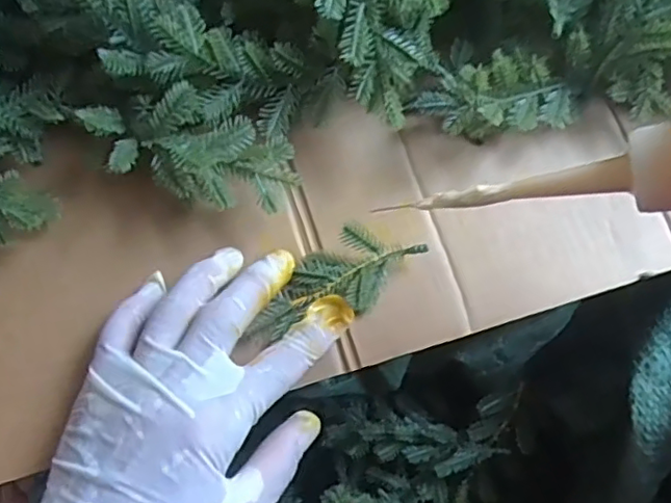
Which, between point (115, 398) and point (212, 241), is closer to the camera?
point (115, 398)

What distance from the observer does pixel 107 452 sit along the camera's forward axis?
0.25 metres

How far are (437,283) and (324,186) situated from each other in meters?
0.08

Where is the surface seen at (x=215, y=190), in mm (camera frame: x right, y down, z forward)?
(-56, -29, 296)

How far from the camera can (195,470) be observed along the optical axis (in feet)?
0.81

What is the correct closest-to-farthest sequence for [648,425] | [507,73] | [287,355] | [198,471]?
1. [198,471]
2. [287,355]
3. [507,73]
4. [648,425]

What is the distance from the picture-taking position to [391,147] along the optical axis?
344 mm

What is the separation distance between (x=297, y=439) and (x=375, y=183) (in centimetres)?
13.8

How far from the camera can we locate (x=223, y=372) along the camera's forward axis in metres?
0.27

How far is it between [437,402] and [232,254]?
9.54 inches

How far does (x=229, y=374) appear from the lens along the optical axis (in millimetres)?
266

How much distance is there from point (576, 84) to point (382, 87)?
0.391 ft

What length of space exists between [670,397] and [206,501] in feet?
0.89

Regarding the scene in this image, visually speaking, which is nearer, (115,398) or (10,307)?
(115,398)

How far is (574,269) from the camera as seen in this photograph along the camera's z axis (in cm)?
33.1

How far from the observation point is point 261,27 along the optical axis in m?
0.32

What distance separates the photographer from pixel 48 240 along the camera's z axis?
0.31 meters

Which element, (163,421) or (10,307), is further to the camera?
(10,307)

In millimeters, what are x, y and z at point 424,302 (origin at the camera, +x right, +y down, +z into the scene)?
(45, 26, 320)

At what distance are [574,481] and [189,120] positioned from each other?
0.40 metres

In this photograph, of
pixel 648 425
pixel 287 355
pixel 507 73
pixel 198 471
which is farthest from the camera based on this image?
pixel 648 425

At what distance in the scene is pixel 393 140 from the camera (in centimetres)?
34.5

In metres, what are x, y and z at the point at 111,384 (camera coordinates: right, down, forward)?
(-0.094, 0.056, 0.266)
